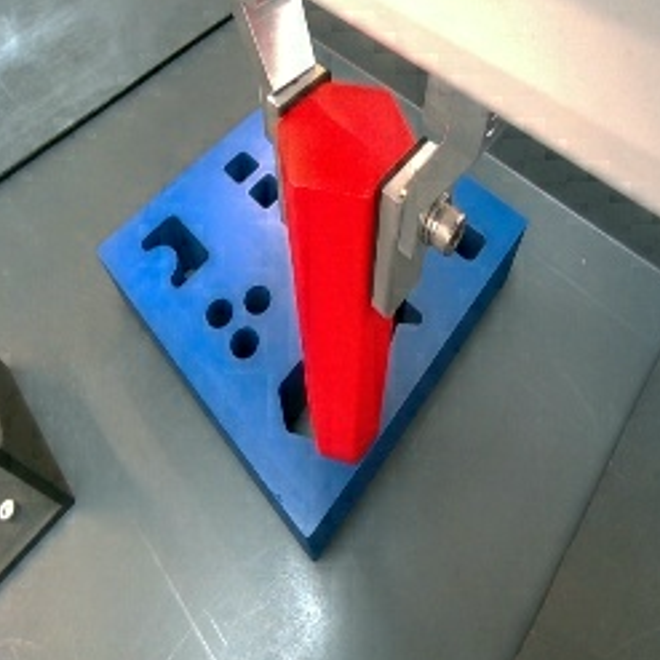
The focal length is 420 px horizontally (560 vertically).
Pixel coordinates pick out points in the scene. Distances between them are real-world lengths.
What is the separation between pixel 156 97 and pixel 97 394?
0.919 feet

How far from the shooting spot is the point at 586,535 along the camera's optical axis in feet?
0.815

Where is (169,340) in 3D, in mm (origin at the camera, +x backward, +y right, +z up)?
(-271, -105, -5)

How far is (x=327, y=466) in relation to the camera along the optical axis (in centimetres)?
23.3

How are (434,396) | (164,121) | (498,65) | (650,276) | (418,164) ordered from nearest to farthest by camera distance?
(498,65), (418,164), (434,396), (650,276), (164,121)

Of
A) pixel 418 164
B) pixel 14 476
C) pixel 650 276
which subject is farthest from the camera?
pixel 650 276

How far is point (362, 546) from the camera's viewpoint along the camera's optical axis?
26.2 centimetres

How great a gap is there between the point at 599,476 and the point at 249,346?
0.242 m

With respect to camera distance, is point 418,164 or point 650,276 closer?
point 418,164

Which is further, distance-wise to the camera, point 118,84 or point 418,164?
point 118,84

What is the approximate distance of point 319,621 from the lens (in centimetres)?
24.5

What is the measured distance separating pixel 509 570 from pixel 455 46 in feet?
0.814

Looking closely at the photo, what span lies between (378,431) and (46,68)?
454 millimetres

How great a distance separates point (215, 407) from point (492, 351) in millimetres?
205

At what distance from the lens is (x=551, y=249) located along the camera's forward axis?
354mm

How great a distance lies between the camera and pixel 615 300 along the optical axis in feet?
1.088

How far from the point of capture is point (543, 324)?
0.324 metres

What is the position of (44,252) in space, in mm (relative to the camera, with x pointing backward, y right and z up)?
(-375, -262, 53)

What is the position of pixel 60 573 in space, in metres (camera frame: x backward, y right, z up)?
(-0.261, -0.172, -0.117)

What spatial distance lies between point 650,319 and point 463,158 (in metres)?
0.313

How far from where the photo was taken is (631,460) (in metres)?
0.264

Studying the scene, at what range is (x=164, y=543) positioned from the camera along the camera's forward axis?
0.875ft

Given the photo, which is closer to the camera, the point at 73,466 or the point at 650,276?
the point at 73,466
